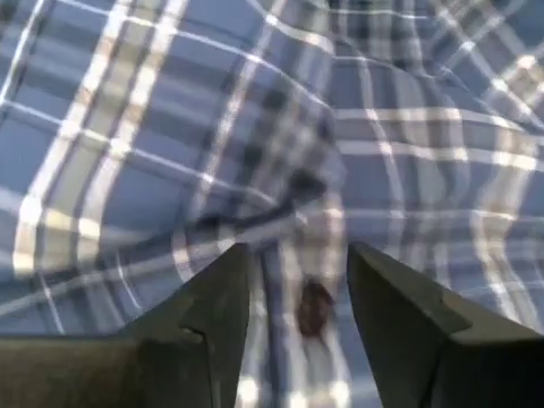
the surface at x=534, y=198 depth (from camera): 0.18 metres
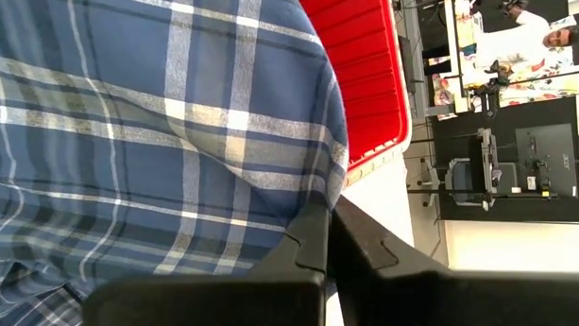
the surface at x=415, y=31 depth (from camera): 2.48 metres
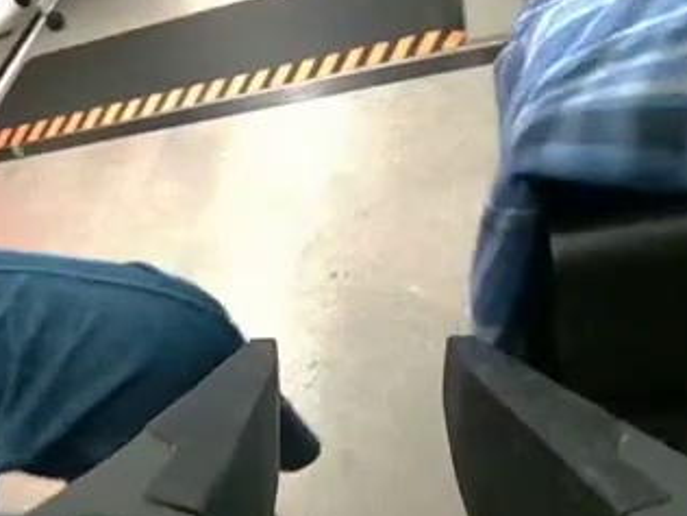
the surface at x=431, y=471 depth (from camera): 0.93 metres
